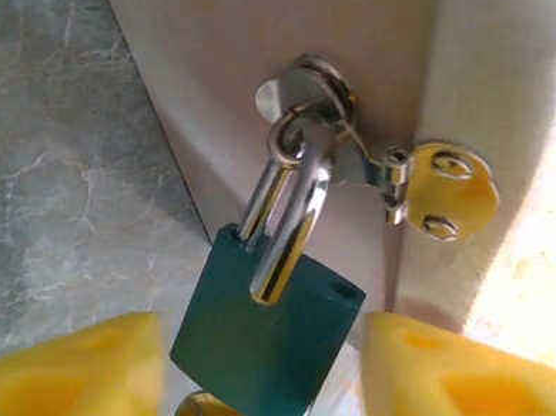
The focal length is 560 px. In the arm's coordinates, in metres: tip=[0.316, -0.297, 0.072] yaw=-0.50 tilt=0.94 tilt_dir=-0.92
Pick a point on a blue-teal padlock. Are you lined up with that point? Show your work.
Blue-teal padlock: at (270, 315)
Where the gripper would land if lowered vertically: (259, 339)
Offset right in the picture: about 0.002 m
Offset up in the picture: about 0.008 m
Picture right, in the arm's axes = (cos(yaw), sin(yaw)) = (cos(-0.50), sin(-0.50)) = (0.878, -0.479)
Picture up, in the arm's axes = (-sin(yaw), cos(yaw)) = (0.479, 0.878)
Move = offset right * picture right + offset up * picture up = 0.002 * (0.878, -0.479) + 0.008 * (0.479, 0.878) = (0.006, 0.006) m
Goal = tip + move = (0.316, -0.297) + (0.006, 0.006) = (0.322, -0.291) m
Length of the move = sqrt(0.006^2 + 0.006^2) = 0.008 m
Lined up (within 0.02 m)? 0.008 < 0.02, so yes
